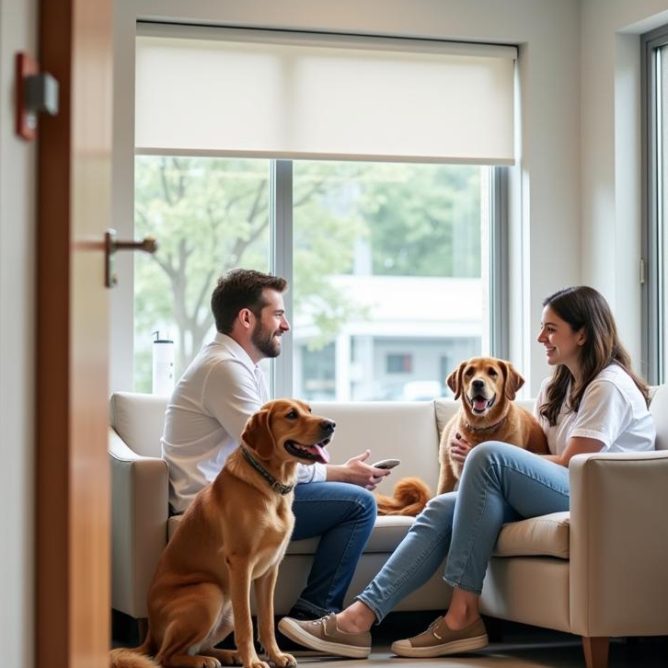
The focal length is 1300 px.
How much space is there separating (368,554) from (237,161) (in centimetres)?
195

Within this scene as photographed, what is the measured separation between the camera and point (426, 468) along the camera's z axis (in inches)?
189

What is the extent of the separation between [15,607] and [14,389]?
35 centimetres

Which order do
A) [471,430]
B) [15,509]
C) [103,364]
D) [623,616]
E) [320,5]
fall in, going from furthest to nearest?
1. [320,5]
2. [471,430]
3. [623,616]
4. [103,364]
5. [15,509]

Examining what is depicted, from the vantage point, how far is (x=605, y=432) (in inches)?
147

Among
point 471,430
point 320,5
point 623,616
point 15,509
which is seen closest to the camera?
point 15,509

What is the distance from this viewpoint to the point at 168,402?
4.42 m

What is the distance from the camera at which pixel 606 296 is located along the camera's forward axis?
535 cm

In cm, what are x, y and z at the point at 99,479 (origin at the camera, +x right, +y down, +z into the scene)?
(-44, 28, 245)

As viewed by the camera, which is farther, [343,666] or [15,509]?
[343,666]

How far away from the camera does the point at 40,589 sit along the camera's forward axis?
86.1 inches

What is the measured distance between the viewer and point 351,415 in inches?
188

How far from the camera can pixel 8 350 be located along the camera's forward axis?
6.81 feet

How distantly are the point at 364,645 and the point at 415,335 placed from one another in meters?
2.65

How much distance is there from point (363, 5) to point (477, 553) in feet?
8.32

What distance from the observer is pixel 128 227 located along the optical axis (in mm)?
5033

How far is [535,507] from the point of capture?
3.76 meters

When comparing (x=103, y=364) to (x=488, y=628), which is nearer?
(x=103, y=364)

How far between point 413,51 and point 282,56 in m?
0.56

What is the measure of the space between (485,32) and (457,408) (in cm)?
169

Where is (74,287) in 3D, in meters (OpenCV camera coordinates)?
(-0.45, -0.08, 2.25)

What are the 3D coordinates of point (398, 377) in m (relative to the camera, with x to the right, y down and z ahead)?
(0.32, 0.21, 6.29)

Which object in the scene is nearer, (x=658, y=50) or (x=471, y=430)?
(x=471, y=430)
